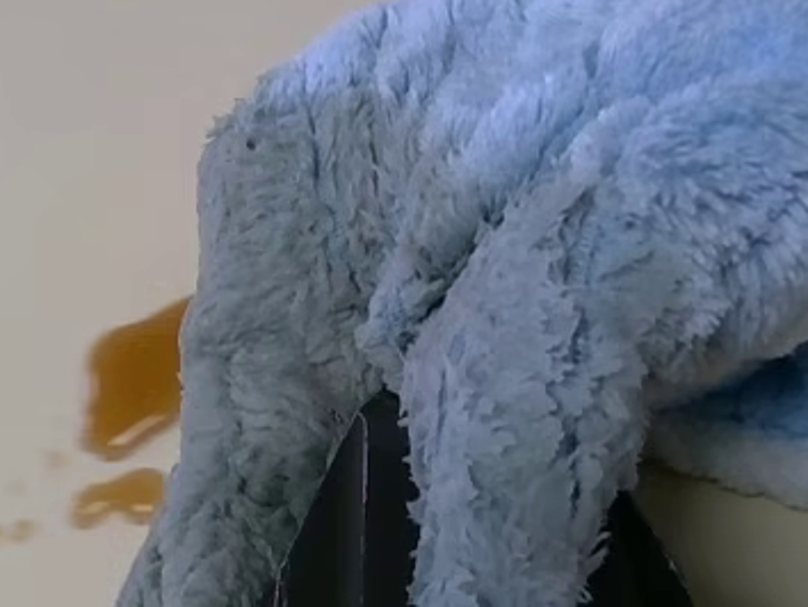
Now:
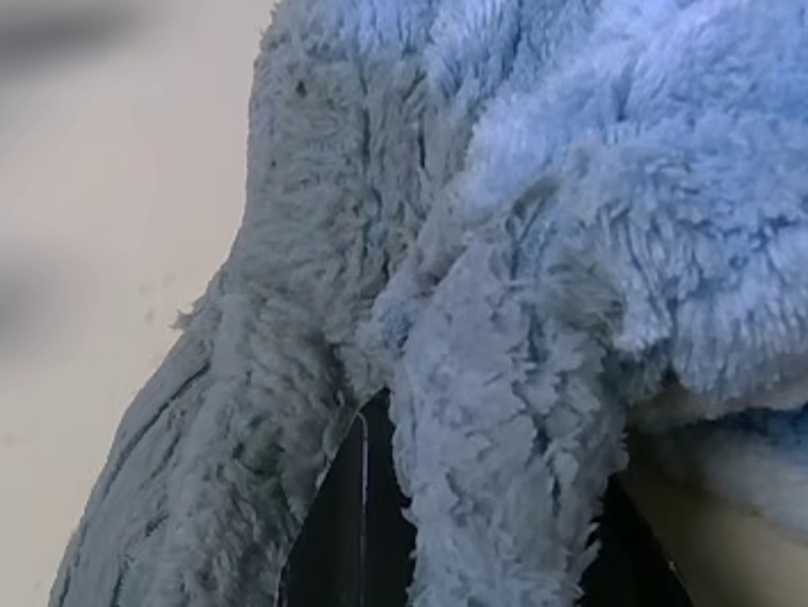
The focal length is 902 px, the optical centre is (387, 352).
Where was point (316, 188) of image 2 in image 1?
moved
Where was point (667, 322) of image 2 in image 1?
moved
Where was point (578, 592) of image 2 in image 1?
on the gripper
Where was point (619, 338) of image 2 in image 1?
moved
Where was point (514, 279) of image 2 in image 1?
moved
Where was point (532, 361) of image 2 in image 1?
moved
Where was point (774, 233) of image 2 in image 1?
moved
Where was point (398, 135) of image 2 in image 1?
moved
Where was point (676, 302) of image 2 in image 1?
moved
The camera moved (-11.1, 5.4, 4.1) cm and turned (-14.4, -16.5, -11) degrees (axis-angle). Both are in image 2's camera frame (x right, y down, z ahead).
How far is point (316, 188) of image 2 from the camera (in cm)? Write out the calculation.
In image 1: it moved, so can't triangulate
Depth ~ 12.5 cm
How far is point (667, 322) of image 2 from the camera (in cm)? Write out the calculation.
In image 1: it moved, so can't triangulate
Depth ~ 9.4 cm
